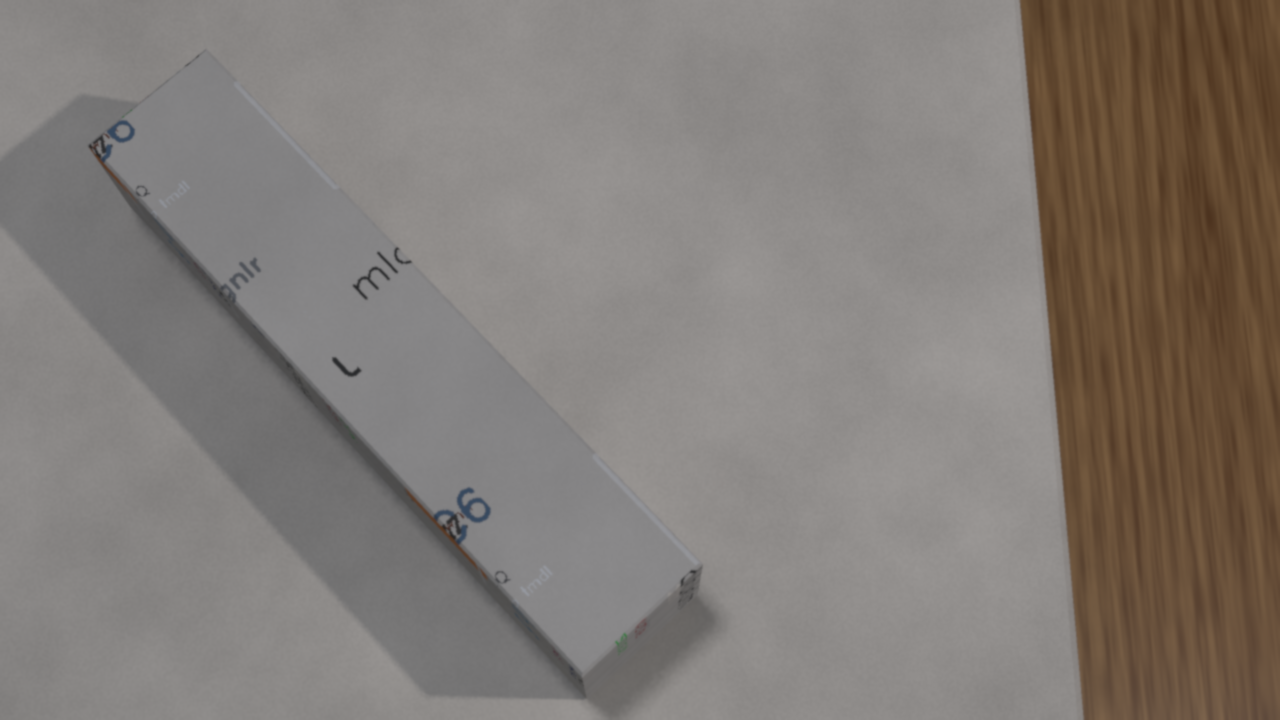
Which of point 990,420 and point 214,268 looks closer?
point 214,268

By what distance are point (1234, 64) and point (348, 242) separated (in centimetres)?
119.5

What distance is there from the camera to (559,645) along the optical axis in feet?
1.498

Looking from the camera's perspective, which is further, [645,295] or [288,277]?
[645,295]

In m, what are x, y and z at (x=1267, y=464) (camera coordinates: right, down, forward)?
(0.466, 0.078, 1.437)

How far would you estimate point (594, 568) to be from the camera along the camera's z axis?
46.2cm

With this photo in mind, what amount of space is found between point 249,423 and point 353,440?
0.129 ft

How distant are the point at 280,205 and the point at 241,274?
2.0 cm

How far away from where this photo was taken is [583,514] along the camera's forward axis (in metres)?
0.466

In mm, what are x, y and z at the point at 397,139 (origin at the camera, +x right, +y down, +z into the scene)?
(-68, -62, 542)

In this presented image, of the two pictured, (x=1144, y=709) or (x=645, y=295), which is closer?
(x=645, y=295)

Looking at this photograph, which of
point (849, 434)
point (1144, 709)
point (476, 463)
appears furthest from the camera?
point (1144, 709)

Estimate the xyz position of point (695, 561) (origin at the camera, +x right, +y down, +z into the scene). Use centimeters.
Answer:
(1.3, 4.8, 46.2)

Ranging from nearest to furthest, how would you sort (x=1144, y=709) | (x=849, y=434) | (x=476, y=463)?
(x=476, y=463) → (x=849, y=434) → (x=1144, y=709)

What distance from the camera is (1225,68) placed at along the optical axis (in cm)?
152.9

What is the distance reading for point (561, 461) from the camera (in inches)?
18.48

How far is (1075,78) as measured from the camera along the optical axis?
5.008ft

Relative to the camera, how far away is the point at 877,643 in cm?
50.2

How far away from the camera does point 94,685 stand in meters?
0.499

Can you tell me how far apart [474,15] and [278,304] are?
0.391 feet

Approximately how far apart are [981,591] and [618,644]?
0.106m

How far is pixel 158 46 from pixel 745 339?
0.187 metres

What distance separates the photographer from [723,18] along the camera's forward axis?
55.3 centimetres
